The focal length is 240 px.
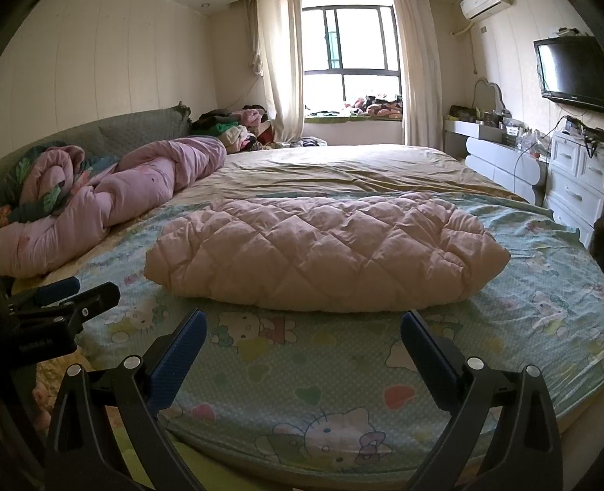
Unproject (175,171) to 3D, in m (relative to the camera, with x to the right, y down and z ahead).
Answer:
(-0.620, -0.362, 1.024)

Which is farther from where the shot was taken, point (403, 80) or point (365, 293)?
point (403, 80)

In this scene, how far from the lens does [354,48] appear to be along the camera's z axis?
8.341ft

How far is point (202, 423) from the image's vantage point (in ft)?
0.644

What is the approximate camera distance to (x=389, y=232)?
13.11 inches

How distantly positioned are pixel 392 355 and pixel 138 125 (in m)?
2.082

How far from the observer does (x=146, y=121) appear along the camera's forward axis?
146.6cm

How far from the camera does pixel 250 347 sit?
29.2 centimetres

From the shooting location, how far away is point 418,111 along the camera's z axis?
222.0 cm

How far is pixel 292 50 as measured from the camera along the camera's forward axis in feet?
6.826

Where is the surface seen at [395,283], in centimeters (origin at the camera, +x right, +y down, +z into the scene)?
(12.0, 4.9, 28.9)

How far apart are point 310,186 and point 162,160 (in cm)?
71.4

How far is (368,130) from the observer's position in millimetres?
2602

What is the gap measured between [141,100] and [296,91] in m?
1.672

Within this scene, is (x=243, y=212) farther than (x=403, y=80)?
No

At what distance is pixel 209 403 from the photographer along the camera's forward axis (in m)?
0.219

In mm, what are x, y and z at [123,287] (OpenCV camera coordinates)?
(-398, 93, 425)

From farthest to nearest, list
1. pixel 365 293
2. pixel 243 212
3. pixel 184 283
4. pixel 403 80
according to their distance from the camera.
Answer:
pixel 403 80, pixel 243 212, pixel 184 283, pixel 365 293

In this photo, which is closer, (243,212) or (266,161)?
(243,212)

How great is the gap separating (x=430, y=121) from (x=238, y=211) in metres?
2.813

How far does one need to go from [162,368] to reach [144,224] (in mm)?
845

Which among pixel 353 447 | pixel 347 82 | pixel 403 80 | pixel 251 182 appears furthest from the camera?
pixel 347 82

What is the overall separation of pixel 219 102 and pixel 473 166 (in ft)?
10.135
